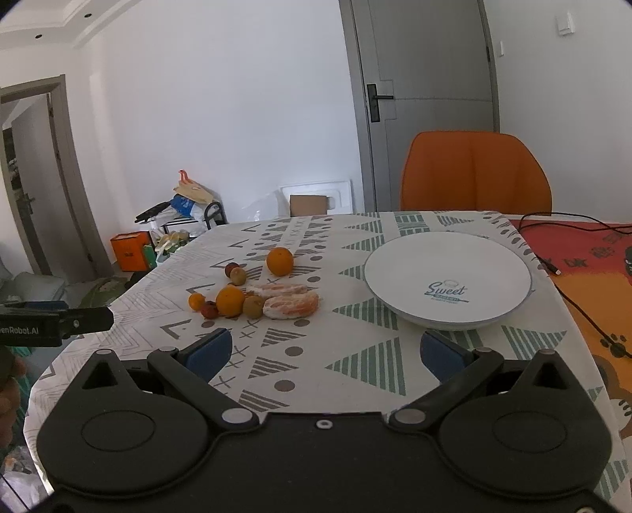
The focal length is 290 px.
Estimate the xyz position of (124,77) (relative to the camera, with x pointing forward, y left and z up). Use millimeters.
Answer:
(1649, 1658, 1527)

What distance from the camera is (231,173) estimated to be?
1.921 m

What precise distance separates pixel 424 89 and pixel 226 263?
1.577 metres

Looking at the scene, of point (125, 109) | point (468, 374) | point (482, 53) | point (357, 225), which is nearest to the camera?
point (468, 374)

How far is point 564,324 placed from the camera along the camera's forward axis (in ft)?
0.793

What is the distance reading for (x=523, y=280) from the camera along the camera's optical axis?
28.7 centimetres

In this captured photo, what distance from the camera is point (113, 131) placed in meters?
1.889

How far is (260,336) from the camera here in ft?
1.079

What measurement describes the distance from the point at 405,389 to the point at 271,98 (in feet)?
6.073

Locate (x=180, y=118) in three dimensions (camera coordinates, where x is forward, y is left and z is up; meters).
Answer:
(1.780, 1.051, 1.046)

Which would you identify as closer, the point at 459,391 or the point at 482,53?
the point at 459,391

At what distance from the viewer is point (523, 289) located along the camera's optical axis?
274 mm

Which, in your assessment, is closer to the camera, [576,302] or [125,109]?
[576,302]

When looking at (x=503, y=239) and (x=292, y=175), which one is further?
(x=292, y=175)

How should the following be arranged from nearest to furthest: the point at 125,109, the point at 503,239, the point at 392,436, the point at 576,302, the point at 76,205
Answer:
the point at 392,436, the point at 576,302, the point at 503,239, the point at 125,109, the point at 76,205

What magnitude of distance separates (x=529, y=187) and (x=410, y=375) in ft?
2.499

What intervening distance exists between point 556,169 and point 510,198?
0.505 meters

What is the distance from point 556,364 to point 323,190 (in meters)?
1.848

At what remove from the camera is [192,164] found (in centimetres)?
193.9

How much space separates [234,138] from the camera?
180.4 cm

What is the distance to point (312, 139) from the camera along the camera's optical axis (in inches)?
67.92

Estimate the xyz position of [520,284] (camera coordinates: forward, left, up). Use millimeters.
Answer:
(288, -228, -26)

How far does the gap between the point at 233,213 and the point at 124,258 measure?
4.064 ft
